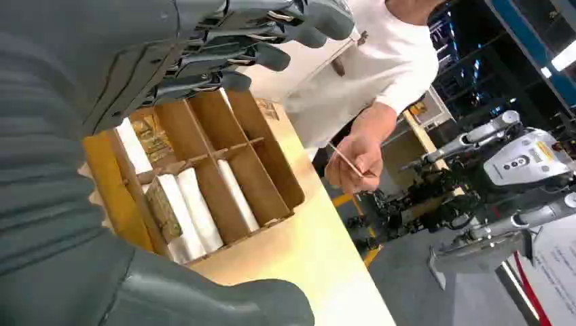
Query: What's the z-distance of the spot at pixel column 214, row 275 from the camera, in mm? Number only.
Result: 398
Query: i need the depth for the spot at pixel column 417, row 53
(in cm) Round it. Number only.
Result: 68
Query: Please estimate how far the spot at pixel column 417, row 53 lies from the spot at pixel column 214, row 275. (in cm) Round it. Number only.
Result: 64
